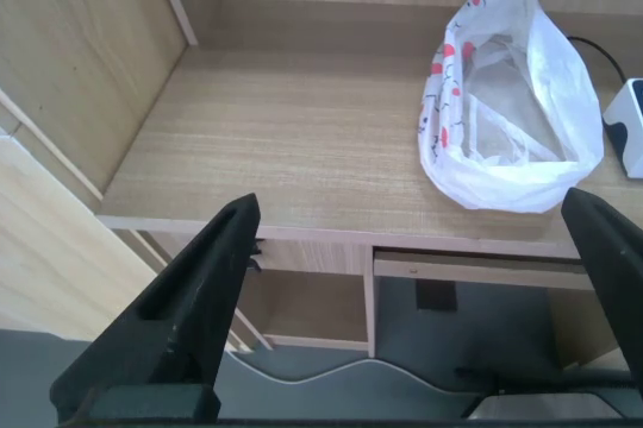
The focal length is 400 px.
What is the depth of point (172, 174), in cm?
46.3
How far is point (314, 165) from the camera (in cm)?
47.0
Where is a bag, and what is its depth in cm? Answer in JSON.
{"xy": [504, 119], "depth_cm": 50.4}
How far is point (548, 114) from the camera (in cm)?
46.4
